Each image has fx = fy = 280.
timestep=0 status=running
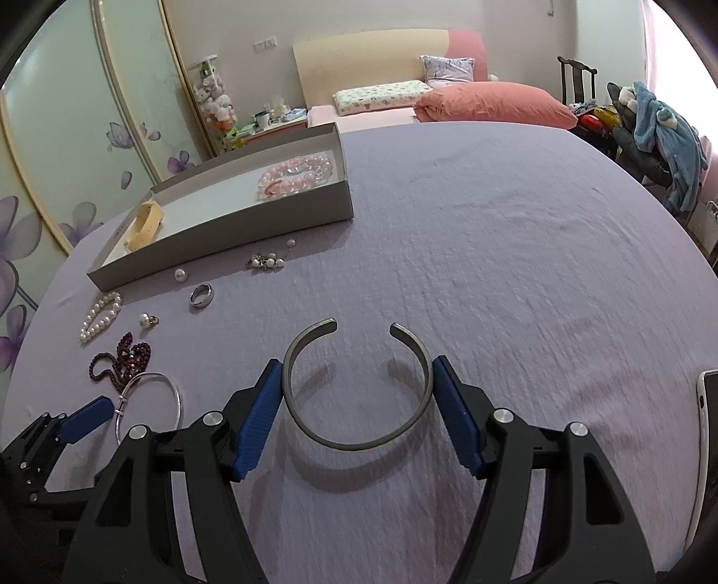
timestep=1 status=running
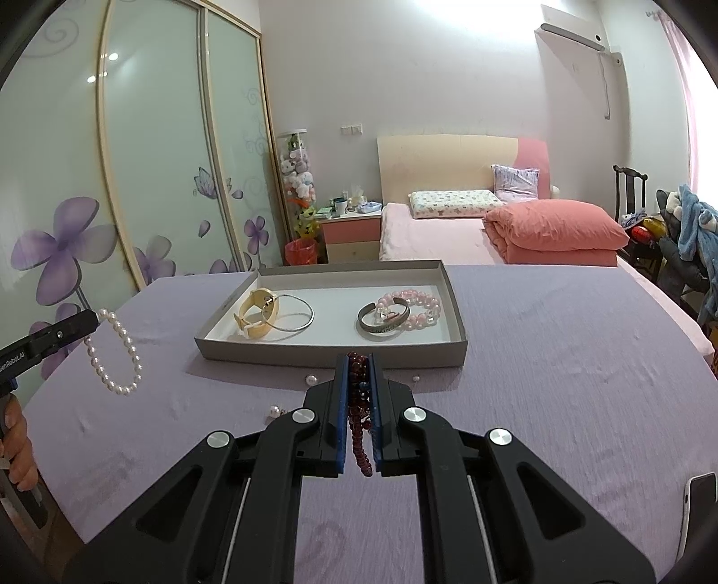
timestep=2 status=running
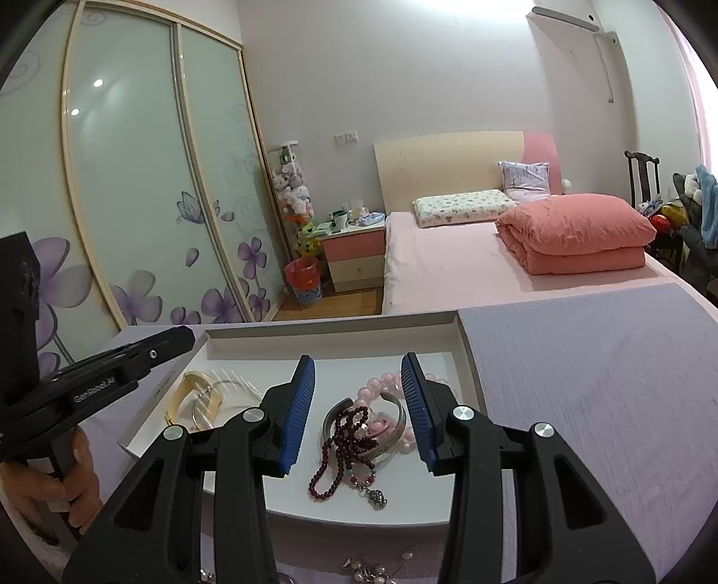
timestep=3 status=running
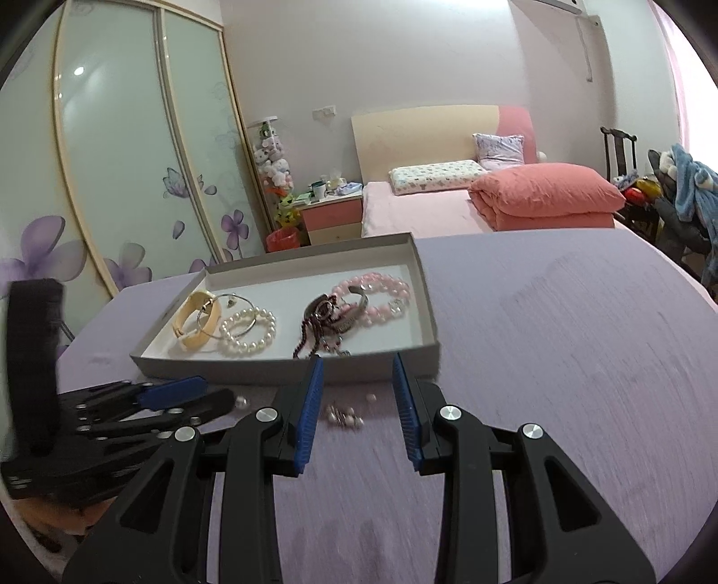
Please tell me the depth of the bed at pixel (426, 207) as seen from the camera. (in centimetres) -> 144.5
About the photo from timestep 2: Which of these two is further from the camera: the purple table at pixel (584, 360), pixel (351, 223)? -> pixel (351, 223)
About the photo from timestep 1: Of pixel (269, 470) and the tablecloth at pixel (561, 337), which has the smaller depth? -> pixel (269, 470)
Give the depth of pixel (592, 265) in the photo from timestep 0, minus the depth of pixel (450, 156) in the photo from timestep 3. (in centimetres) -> -175.2
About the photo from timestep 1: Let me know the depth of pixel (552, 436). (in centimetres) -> 17.6
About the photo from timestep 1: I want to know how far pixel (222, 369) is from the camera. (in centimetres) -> 30.9
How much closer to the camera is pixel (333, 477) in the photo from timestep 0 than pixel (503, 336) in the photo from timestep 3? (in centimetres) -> 11.7
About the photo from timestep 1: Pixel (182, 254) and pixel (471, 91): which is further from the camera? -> pixel (471, 91)
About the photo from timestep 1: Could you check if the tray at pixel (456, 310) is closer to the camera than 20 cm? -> no
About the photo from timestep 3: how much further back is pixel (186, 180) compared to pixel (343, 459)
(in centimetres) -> 114.0
